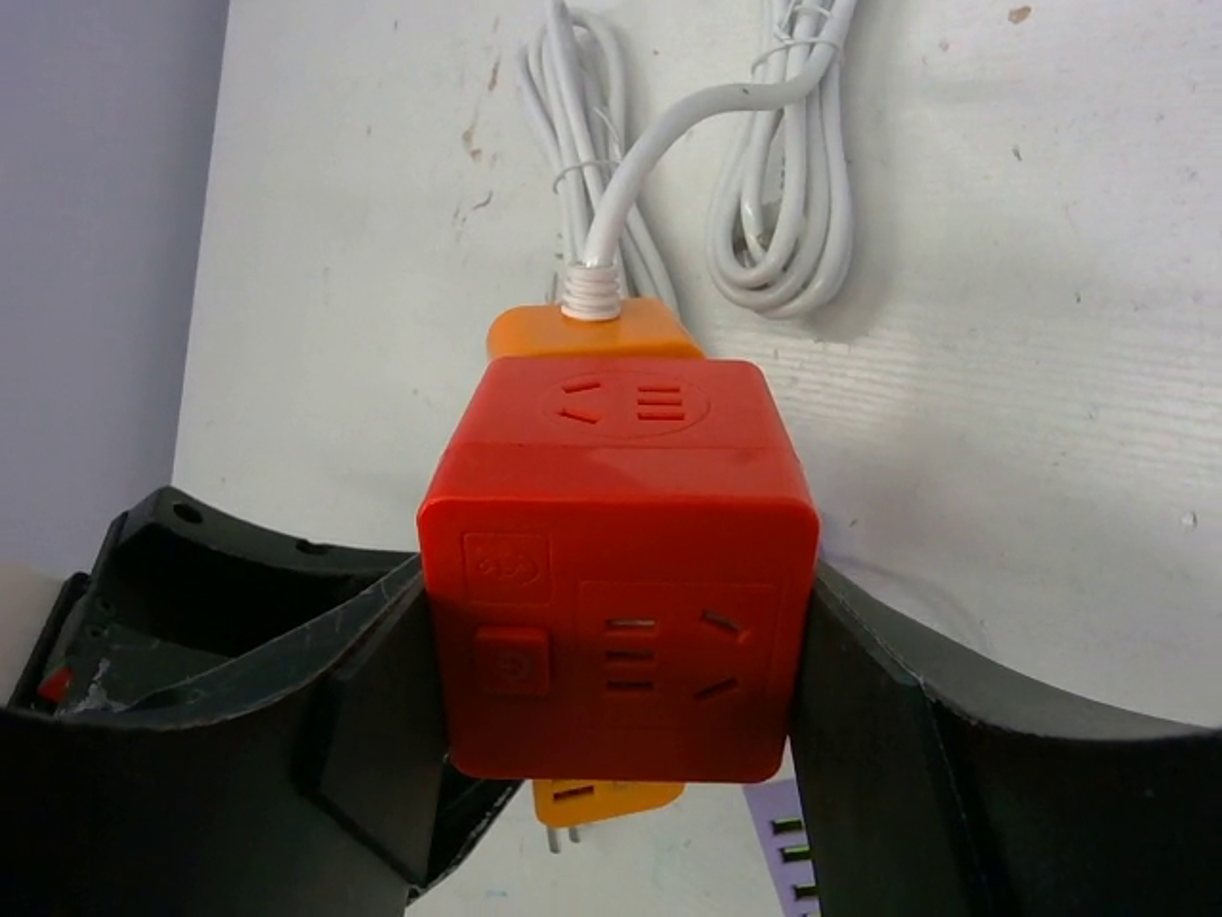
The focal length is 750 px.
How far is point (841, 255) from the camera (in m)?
0.27
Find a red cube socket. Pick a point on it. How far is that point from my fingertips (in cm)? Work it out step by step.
Where the fingertips would meet: at (619, 561), depth ≈ 14.9 cm
Red cube socket: at (617, 520), depth ≈ 10.6 cm
Ahead = object depth − fingertip depth = 10.6 − 14.9 = -4.3 cm
Right of the fingertips ≈ 0.0 cm
Down from the fingertips ≈ -1.1 cm
Distance = √(ahead² + right² + down²) = √((-4.3)² + 0.0² + (-1.1)²) = 4.4 cm
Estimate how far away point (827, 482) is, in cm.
28.5
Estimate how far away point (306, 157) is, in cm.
49.8
